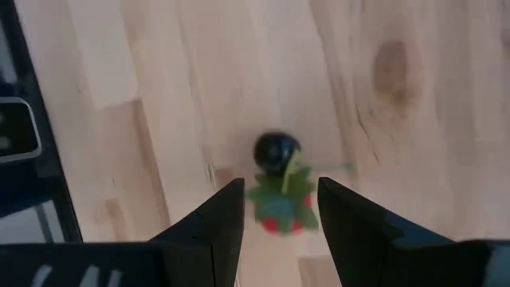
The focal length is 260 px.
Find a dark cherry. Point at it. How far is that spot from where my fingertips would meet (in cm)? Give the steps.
Where the fingertips would meet: at (284, 188), depth ≈ 10.9 cm
Dark cherry: at (276, 144), depth ≈ 14.5 cm
Forward = object depth - fingertip depth = 14.5 - 10.9 = 3.6 cm
Right of the fingertips ≈ -0.1 cm
Down from the fingertips ≈ -1.8 cm
Straight-line distance = sqrt(forward^2 + right^2 + down^2) = sqrt(3.6^2 + (-0.1)^2 + (-1.8)^2) = 4.0 cm
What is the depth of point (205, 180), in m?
0.173
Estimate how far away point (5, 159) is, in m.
0.173
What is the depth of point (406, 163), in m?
0.135
